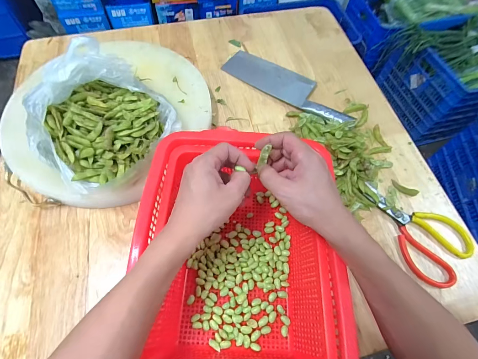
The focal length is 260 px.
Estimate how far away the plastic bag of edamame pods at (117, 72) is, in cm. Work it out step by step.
Edge pixels: (72, 38), (168, 133)
Real size ≈ 21.4 cm
Apparent size = √((168 - 72)² + (133 - 38)²) = 135 px
Depth = focal length × real size / apparent size = 260 × 21.4 / 135 = 41.2 cm
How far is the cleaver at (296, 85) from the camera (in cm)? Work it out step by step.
Edge pixels: (226, 61), (354, 118)
Real size ≈ 30.6 cm
Apparent size = √((354 - 226)² + (118 - 61)²) = 140 px
Depth = focal length × real size / apparent size = 260 × 30.6 / 140 = 56.8 cm
